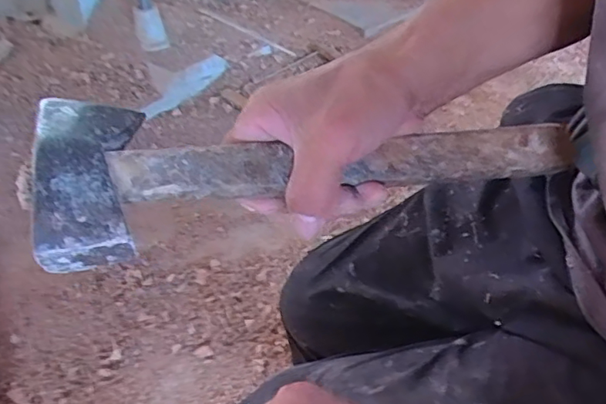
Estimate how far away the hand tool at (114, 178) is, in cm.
32.1
